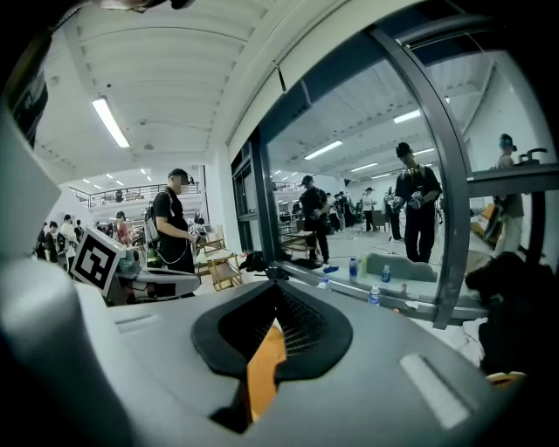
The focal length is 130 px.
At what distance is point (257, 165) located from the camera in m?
1.61

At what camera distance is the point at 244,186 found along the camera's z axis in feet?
7.73

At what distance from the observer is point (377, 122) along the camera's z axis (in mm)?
2059

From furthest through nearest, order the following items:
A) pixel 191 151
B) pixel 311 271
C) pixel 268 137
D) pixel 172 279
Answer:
pixel 191 151
pixel 268 137
pixel 311 271
pixel 172 279

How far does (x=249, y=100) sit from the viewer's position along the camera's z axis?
1.34 meters

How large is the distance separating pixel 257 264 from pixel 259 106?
6.197 ft

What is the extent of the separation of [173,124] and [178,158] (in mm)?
1121

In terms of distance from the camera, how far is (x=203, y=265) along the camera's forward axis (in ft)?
8.29

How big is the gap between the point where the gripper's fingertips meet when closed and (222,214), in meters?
2.41

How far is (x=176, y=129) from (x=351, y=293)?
3.42 metres

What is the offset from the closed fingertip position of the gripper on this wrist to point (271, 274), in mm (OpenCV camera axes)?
(-77, 513, 1226)

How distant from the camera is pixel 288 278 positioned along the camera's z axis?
1251 mm

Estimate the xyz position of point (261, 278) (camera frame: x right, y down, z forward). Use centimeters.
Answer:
(-19.2, 62.8, 137.7)

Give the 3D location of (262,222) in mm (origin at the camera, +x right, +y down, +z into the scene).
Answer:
(-208, 16, 1640)

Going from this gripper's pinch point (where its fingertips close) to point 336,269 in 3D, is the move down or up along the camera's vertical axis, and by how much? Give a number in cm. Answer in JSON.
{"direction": "down", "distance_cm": 45.6}

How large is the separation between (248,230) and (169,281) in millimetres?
2362

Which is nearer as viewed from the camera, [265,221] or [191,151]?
[265,221]

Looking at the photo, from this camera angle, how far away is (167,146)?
2153mm

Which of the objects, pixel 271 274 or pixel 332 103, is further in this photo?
pixel 332 103

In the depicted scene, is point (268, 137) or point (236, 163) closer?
point (268, 137)

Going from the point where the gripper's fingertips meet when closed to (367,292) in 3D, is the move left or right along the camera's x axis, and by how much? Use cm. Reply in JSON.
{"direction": "right", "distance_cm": 59.9}

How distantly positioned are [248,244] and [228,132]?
2.09 metres

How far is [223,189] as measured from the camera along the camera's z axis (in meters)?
2.25

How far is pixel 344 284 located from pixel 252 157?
1700 millimetres

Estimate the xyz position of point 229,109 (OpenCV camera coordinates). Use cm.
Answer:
(-69.2, -154.9, 145.1)

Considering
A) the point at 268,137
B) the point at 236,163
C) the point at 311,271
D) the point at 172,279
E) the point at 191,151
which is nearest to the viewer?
the point at 172,279

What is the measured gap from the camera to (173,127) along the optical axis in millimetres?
1722
